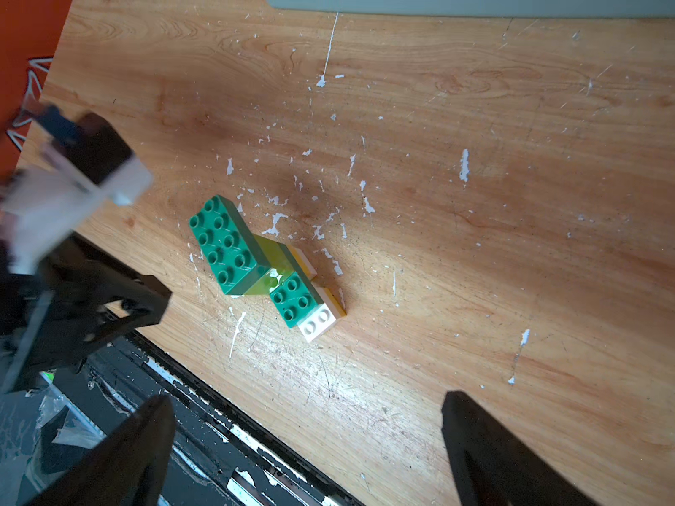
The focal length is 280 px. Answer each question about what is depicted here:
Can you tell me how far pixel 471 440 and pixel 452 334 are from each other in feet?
0.582

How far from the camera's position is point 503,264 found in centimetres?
24.9

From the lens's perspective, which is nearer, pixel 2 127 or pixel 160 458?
pixel 160 458

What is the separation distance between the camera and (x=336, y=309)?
262mm

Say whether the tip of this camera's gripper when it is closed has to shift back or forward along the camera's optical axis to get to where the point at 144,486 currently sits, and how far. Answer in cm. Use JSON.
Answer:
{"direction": "back", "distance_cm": 1.9}

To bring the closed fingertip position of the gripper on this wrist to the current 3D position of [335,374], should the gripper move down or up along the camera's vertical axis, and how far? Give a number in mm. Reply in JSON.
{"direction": "down", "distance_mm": 59}

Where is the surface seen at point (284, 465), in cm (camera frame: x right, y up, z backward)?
(-5.4, -19.7, -28.2)

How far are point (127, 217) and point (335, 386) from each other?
0.355 meters

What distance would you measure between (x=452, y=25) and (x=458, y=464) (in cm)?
33.2

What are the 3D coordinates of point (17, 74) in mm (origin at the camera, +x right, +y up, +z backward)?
(-618, 322, -474)

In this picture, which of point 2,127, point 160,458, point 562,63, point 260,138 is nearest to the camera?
point 160,458

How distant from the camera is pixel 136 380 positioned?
1.119ft

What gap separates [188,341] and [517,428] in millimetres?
327

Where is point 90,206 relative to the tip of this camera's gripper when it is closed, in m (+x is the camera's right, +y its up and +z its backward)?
(-0.148, 0.076, -0.068)

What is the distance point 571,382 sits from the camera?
230 millimetres

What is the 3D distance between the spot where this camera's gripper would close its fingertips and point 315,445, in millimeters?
215

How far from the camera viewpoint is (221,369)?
307mm

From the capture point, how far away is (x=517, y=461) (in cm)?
7.0

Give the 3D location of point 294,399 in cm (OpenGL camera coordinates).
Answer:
(-4.4, -13.6, -28.2)

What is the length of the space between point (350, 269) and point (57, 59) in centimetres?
66.6

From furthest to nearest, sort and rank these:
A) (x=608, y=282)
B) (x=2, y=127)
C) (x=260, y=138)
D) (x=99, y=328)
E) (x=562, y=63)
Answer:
(x=2, y=127) → (x=260, y=138) → (x=562, y=63) → (x=608, y=282) → (x=99, y=328)

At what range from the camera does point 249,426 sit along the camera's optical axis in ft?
0.973

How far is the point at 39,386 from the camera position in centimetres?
38.3

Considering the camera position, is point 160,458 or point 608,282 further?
point 608,282

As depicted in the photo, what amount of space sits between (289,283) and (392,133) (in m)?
0.171

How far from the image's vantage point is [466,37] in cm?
27.6

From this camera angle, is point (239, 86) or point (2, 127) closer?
point (239, 86)
